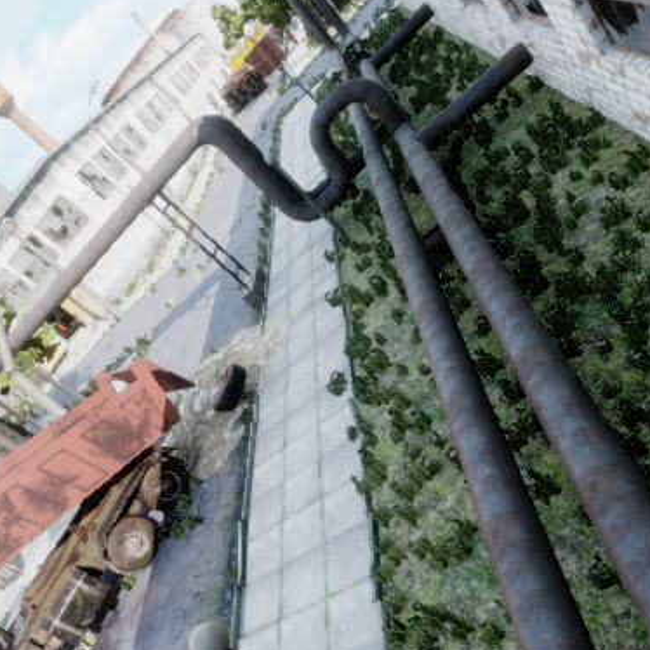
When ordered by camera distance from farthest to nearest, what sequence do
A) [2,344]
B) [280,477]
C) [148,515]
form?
[2,344], [148,515], [280,477]

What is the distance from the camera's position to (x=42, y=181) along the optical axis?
38145 mm

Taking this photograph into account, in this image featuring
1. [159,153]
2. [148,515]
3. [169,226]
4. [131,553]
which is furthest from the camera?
[159,153]

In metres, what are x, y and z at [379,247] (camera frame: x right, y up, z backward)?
(1.31, 1.91, -14.81)

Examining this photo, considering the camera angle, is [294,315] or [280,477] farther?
[294,315]

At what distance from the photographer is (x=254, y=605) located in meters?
9.19

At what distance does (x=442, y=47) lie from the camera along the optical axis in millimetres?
23139

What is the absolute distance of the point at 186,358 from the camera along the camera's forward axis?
2108 cm

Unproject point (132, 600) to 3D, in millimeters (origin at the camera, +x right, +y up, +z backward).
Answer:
(-4553, -6513, -12141)

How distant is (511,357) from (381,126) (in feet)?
49.0

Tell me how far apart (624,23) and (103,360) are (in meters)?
30.1

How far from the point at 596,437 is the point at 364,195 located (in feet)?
44.5

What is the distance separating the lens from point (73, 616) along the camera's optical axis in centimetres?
1107

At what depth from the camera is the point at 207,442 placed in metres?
14.3

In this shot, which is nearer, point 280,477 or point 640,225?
point 640,225

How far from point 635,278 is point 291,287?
11.2 m

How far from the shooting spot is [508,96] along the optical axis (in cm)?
1560

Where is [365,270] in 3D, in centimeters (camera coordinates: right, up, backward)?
(98, 136, -1499)

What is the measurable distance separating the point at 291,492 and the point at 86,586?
526 cm

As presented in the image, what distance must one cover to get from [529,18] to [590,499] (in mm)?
11055

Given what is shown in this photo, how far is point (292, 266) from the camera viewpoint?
19.2m

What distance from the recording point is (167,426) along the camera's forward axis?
1331cm

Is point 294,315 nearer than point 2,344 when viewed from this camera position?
Yes
